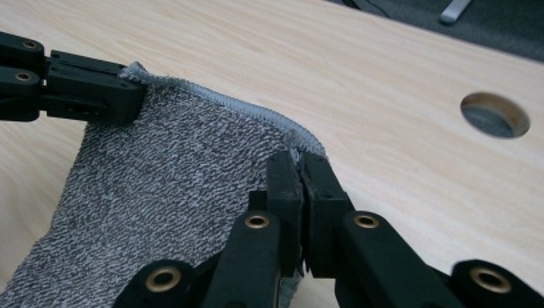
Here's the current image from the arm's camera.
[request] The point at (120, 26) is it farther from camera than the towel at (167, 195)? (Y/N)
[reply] Y
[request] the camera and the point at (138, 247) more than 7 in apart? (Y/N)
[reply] N
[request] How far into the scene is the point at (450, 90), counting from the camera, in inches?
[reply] 9.8 in
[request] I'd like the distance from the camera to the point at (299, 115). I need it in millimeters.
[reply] 239 mm
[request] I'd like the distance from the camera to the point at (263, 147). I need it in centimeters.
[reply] 11.1 cm
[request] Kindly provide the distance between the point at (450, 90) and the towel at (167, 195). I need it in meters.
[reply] 0.244 m
